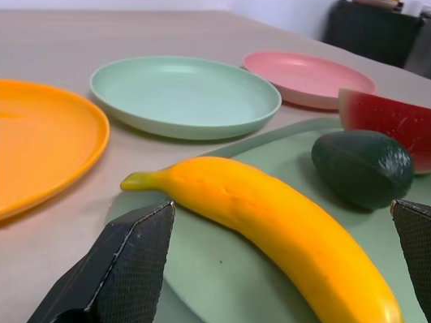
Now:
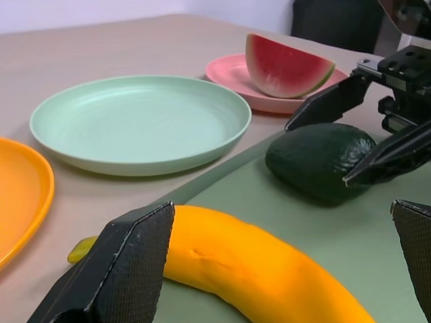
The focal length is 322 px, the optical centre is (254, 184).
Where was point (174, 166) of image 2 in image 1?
[210, 134]
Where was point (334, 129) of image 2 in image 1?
moved
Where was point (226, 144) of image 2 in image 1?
[253, 122]
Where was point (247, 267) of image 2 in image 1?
[269, 206]
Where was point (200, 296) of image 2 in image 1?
[224, 232]
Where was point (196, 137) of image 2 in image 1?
[229, 115]
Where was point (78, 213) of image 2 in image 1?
[125, 158]
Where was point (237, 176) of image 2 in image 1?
[263, 150]
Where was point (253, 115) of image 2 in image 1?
[282, 104]
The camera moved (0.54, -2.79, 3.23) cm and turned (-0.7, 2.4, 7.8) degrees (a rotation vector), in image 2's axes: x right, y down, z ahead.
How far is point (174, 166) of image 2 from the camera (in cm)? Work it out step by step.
In image 1: (210, 134)
Lens distortion: small
With the camera's turn undone = (210, 134) rotated by (0.7, -2.4, -7.8) degrees = (189, 137)
Disparity in y = 137 - 166 = -29 px
Pixels from centre = 137 - 184 = -47 px
Depth = (focal length * move down - pixels from centre * move ahead) / disparity = (322 * (-2.79) - (-47) * 3.23) / (-29) = (-898.38 - (-151.81)) / (-29) = -746.57 / (-29) = 25.7 cm
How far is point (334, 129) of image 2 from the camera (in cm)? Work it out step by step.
In image 1: it moved, so can't triangulate
Estimated depth: about 22.4 cm
